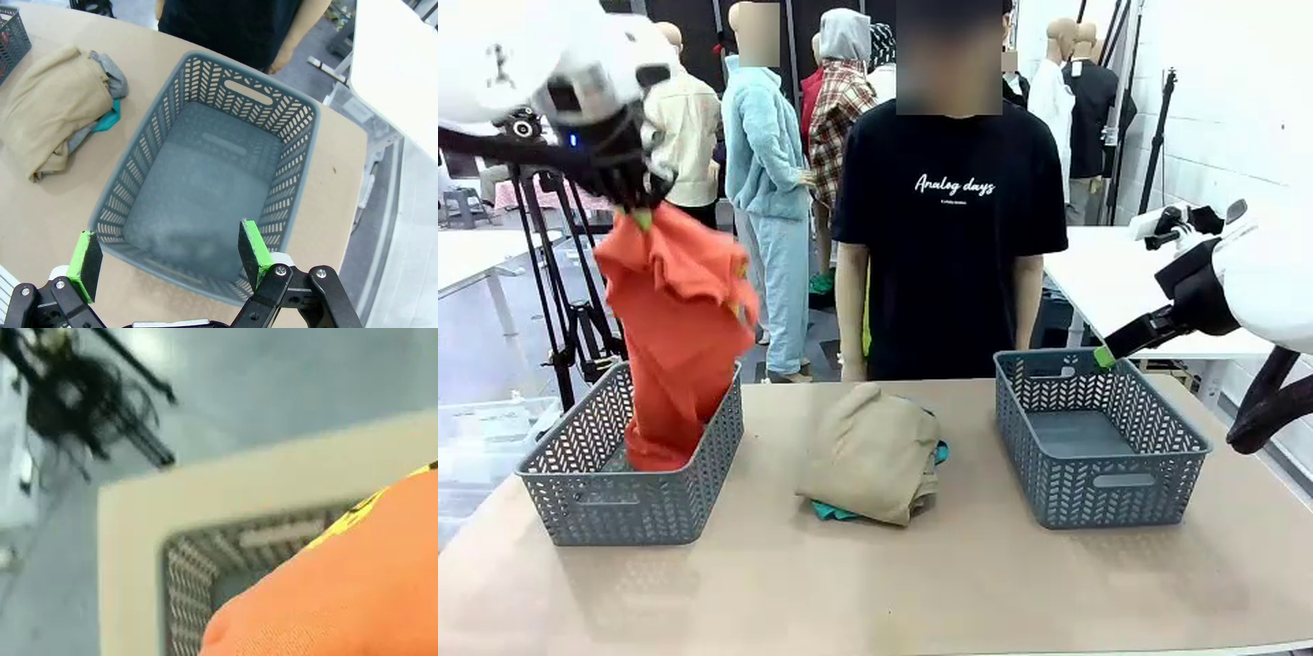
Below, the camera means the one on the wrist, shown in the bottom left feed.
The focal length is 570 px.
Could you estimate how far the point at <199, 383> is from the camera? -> 182.4 centimetres
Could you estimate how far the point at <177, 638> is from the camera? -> 50.2 centimetres
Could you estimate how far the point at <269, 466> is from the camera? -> 65.2 centimetres
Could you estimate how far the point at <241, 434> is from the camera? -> 169.6 centimetres
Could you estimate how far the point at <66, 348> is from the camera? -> 120.3 centimetres
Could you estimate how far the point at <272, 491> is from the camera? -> 63.8 centimetres
